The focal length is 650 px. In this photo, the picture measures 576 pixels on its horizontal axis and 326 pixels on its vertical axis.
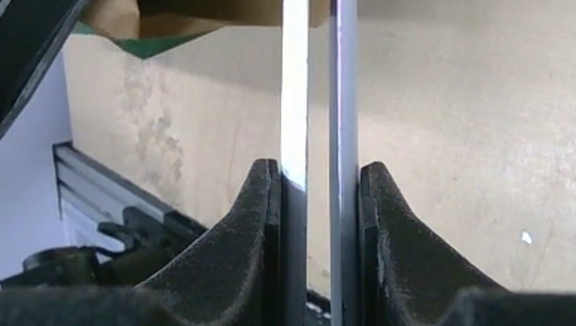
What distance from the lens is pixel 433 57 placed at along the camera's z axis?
32.2cm

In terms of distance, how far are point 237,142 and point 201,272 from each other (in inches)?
15.84

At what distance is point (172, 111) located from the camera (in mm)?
554

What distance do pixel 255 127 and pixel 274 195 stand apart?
0.34 meters

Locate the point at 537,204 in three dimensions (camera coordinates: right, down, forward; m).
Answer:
(0.116, 0.019, 0.295)

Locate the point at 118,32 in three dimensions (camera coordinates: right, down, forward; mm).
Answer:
(-65, -51, 250)

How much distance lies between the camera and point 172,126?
56.0 centimetres

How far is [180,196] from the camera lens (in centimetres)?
57.9

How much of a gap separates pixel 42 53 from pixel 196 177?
315mm

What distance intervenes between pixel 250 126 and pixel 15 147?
1.374ft

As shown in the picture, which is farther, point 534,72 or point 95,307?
point 534,72

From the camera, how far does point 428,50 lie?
323 mm

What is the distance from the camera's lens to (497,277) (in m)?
0.33

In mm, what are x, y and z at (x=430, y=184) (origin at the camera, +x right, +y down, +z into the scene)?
(77, 11, 345)

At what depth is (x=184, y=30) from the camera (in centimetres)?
26.2

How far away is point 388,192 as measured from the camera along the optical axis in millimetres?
122

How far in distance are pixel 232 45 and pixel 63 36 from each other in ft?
0.76

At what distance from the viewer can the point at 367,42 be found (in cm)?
35.6

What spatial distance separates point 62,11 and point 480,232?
220 millimetres
